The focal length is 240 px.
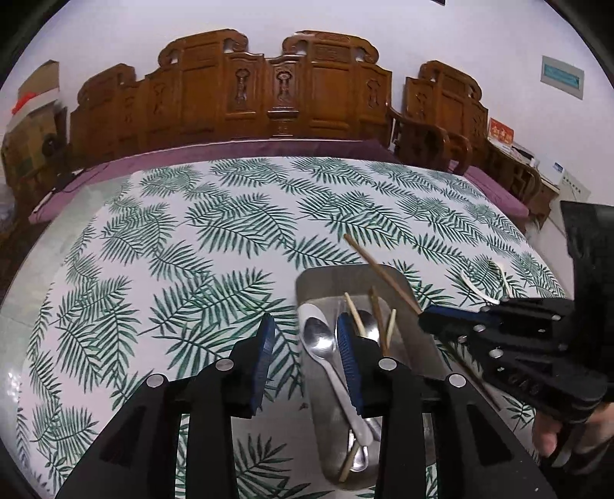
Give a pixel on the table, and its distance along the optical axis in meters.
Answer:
(192,238), 0.345 meters

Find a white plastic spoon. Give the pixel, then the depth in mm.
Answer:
(475,289), 304 mm

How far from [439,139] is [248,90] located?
0.950 m

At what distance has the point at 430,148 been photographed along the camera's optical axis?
773 millimetres

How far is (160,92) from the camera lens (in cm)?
87.3

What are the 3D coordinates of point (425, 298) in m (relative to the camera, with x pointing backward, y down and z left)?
(-0.291, 0.052, -0.162)

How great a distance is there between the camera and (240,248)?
33.6 centimetres

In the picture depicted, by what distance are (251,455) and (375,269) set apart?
0.230 metres

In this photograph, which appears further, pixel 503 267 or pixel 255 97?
pixel 255 97

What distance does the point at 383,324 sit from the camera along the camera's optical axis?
242 millimetres

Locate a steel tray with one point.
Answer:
(399,286)

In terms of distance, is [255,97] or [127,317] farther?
[255,97]

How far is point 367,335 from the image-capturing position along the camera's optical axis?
0.740ft

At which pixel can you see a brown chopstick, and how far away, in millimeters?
(380, 271), 251 millimeters

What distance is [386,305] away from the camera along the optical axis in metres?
0.276

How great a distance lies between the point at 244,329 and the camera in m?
0.245

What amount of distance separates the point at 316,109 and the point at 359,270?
45.02 inches

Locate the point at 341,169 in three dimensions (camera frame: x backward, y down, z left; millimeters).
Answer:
(-561, -231, -87)

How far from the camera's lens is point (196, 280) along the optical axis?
0.287 metres

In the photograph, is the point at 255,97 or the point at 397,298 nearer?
the point at 397,298

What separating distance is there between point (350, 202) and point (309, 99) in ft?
3.089
